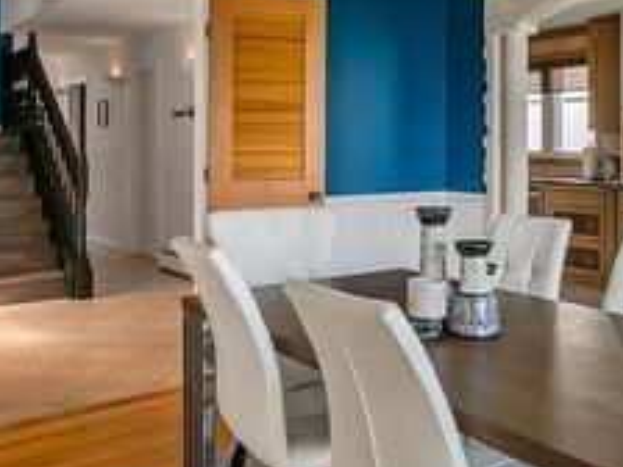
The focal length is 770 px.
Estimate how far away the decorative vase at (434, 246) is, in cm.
229.3
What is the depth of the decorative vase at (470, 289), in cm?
202.9
